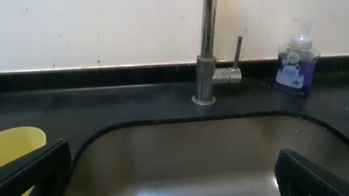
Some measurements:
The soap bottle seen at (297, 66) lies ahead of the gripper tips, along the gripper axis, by 31.7cm.
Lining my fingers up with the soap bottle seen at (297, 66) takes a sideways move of 24.0cm right.
